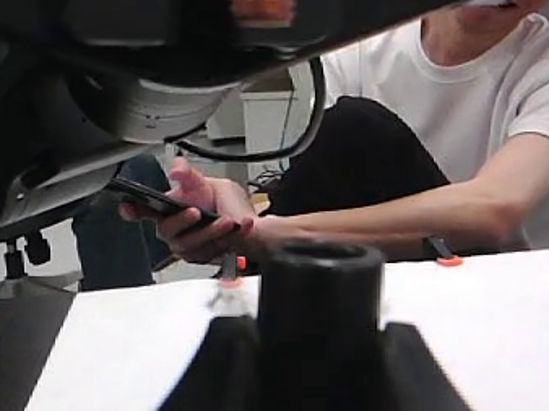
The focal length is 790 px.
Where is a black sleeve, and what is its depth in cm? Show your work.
Position in the image: (311, 361)
Edge pixels: (259, 366), (378, 379)
Size in the image = sqrt((378 - 259)^2 + (379 - 366)^2) = 120 px
Real size ≈ 1.5 cm
Depth = focal length * real size / size in the image = 790 * 1.5 / 120 = 9.9 cm
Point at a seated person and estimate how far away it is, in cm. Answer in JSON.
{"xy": [473, 122], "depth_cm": 95.6}
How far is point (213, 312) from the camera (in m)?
0.63
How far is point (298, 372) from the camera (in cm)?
10.1
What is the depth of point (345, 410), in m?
0.10
